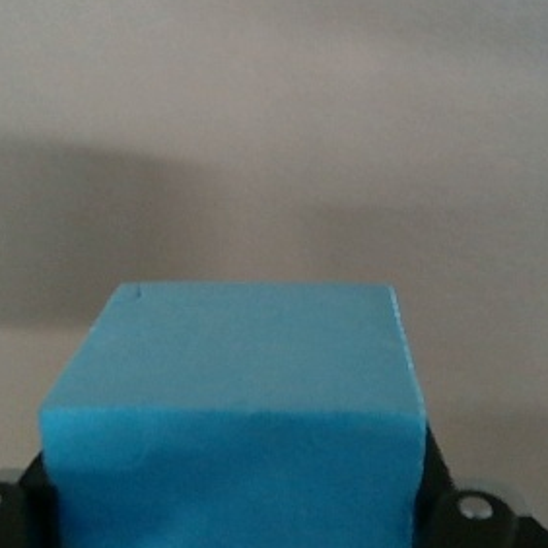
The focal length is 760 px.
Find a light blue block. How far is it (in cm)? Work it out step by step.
Position in the image: (234, 426)
Edge pixels: (45, 457), (422, 454)
Span in the image = √((422 - 45)² + (457 - 454)²) = 377 px
True span ≈ 5.9 cm
Depth = focal length × true span / span in the image = 760 × 5.9 / 377 = 11.9 cm
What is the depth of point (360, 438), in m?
0.115
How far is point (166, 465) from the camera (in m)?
0.116
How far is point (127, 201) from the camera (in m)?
0.247
